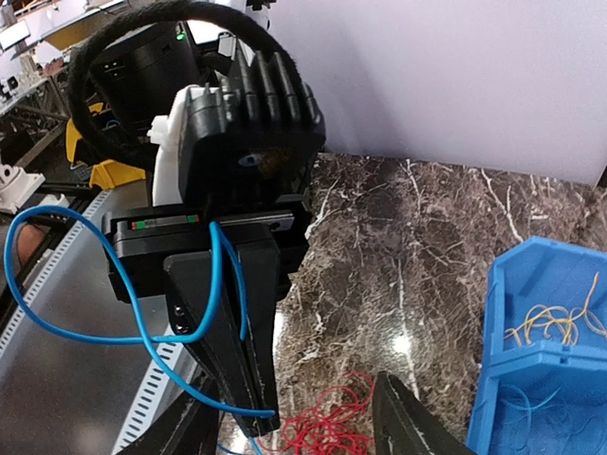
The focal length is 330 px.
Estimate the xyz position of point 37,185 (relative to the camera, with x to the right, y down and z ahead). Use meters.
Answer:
(-0.745, -0.125, 0.733)

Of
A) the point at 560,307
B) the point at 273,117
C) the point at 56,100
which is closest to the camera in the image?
the point at 273,117

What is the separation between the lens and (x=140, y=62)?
130 millimetres

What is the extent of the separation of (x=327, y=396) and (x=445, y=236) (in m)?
0.309

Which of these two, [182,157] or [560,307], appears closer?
[182,157]

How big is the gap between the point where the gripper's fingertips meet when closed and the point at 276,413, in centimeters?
3.2

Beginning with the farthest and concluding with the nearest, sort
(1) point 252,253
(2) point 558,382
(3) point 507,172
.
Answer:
(3) point 507,172 > (2) point 558,382 > (1) point 252,253

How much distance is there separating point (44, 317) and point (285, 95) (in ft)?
2.062

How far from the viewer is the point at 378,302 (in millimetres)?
427

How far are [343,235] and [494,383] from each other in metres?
0.317

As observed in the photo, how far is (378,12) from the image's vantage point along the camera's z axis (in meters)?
0.474

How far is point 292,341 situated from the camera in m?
0.403

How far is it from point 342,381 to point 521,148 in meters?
0.606

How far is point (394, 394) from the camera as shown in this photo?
78mm

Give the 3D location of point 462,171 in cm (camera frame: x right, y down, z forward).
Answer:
(33.9, -11.6, 59.2)

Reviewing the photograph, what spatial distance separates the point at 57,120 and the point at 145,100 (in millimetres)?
3645

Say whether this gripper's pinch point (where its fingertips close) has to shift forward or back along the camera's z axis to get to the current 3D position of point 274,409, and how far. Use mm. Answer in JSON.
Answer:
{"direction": "forward", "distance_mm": 22}

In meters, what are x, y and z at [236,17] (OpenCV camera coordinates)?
(-0.015, -0.055, 0.072)

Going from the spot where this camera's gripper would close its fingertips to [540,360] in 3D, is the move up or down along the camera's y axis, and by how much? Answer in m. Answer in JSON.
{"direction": "down", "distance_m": 0.074}

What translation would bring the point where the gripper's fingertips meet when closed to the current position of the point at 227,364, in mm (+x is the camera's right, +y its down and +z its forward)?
(-26, 0, 21)

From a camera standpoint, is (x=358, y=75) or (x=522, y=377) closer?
(x=522, y=377)

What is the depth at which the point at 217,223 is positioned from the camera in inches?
5.30

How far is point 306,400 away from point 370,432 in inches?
3.33

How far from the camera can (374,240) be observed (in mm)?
503

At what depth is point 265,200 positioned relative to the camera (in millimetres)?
112

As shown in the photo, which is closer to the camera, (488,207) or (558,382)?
(558,382)

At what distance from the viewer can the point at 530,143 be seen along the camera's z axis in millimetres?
563
